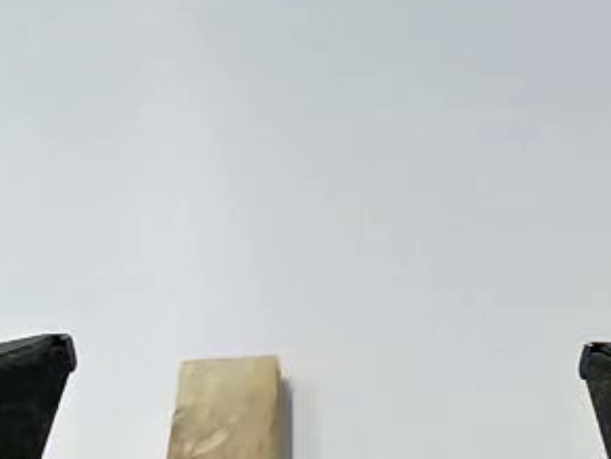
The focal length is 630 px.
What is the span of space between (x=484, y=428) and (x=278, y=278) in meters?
0.081

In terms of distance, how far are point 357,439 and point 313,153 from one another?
0.417 ft

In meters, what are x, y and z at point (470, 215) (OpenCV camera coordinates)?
(0.057, -0.005, 0.219)

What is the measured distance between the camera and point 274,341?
184mm

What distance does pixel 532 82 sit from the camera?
0.278 metres

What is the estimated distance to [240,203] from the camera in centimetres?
23.2

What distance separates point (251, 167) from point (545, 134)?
4.57 inches

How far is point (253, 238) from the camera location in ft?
0.717

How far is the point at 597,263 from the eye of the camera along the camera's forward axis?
0.647ft

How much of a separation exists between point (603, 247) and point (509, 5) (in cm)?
17.5

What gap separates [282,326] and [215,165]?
0.281 ft

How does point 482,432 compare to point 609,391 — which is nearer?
point 609,391

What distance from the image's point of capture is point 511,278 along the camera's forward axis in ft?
0.643

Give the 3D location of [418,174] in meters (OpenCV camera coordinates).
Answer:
(0.042, -0.020, 0.238)

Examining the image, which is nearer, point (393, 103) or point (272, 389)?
point (272, 389)

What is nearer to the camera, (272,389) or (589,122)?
(272,389)

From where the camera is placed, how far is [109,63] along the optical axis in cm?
31.3

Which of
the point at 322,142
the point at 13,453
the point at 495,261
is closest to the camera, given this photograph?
the point at 13,453

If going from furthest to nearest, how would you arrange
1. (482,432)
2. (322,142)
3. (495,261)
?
1. (322,142)
2. (495,261)
3. (482,432)

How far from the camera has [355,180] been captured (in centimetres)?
23.8

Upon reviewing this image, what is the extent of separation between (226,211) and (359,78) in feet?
0.329

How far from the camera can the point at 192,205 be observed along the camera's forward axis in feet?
0.765

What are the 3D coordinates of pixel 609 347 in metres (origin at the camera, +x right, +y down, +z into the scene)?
(0.046, 0.018, 0.092)
